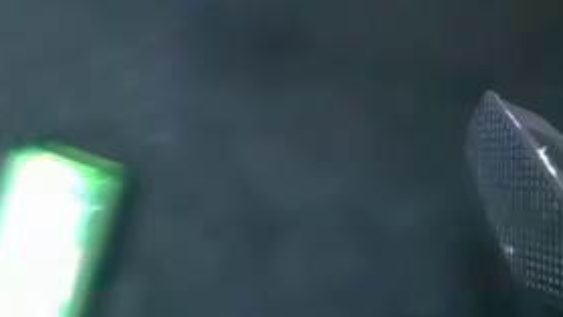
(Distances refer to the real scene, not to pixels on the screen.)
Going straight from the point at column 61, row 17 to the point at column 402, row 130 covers 4.0 inches.
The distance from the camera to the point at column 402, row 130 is 7.5 inches.
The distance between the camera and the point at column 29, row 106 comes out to 7.1 inches.
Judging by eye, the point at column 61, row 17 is 7.1 inches from the camera.
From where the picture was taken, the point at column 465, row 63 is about 7.5 inches away.
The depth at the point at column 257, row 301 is 7.6 inches.
